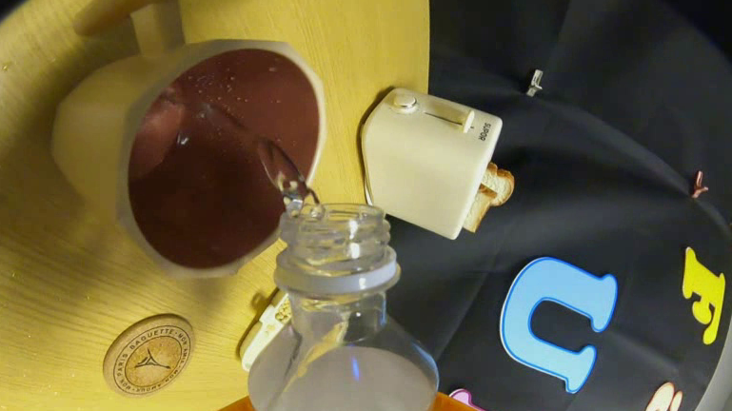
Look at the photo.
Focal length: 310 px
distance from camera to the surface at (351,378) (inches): 2.8
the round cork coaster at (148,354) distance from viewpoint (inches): 6.8
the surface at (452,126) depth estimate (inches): 13.8
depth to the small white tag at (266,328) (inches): 12.7
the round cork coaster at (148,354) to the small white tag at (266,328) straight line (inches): 6.5
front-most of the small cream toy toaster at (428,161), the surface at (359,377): surface at (359,377)
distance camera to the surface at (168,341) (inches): 7.6
